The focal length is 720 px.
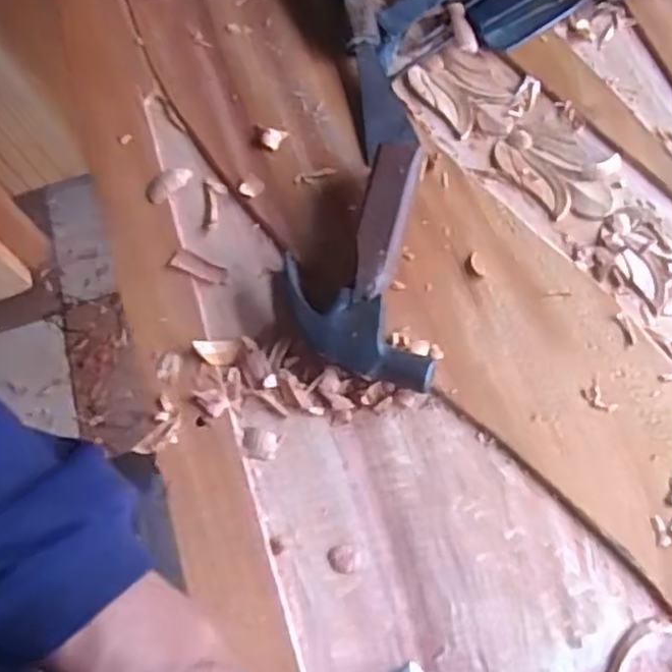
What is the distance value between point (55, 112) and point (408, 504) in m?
1.147

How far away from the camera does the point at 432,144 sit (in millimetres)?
490

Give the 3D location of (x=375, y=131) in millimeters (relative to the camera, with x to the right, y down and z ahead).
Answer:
(27, -143, 492)

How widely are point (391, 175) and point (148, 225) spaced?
0.537 feet

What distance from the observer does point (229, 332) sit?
465 millimetres

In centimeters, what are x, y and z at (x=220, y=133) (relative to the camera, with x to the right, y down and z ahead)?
(-7.9, -14.2, 50.8)

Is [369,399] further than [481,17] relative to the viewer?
No

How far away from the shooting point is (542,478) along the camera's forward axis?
416 mm

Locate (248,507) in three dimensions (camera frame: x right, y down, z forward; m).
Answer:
(-0.044, 0.091, 0.434)

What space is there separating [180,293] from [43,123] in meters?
1.021

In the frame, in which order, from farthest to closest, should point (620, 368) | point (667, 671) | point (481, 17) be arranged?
point (481, 17)
point (620, 368)
point (667, 671)

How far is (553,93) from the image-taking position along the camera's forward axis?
48.4cm

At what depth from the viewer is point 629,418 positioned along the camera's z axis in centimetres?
41.5

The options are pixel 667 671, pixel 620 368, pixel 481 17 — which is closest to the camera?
pixel 667 671

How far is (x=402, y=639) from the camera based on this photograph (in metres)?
0.405

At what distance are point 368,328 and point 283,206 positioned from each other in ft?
0.369

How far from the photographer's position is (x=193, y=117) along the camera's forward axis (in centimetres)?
51.3

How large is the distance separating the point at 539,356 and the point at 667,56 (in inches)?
9.99

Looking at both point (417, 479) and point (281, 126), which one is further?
point (281, 126)

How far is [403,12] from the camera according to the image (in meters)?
0.506

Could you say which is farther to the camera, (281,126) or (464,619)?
(281,126)

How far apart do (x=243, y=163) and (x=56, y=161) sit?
107.4 cm

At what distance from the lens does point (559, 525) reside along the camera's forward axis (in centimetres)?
40.9
